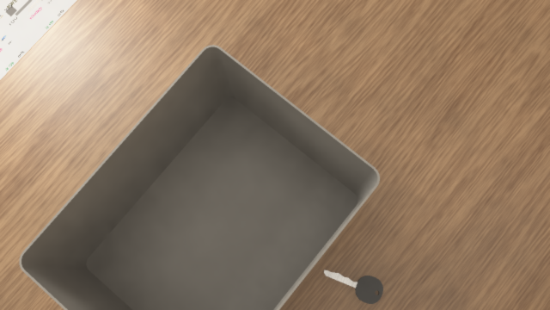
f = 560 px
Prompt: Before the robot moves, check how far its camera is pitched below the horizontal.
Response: approximately 78 deg

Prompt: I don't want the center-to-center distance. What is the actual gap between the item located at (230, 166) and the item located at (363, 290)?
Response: approximately 0.5 in

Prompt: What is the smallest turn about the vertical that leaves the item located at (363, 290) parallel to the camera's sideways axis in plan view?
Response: approximately 22 deg

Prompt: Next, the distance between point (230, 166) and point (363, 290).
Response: approximately 6.6 in

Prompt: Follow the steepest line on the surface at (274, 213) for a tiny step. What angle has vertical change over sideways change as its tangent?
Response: approximately 0 deg

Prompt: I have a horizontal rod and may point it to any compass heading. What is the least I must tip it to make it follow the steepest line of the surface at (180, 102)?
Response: approximately 90 deg

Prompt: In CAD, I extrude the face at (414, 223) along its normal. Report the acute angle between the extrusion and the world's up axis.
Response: approximately 0 deg

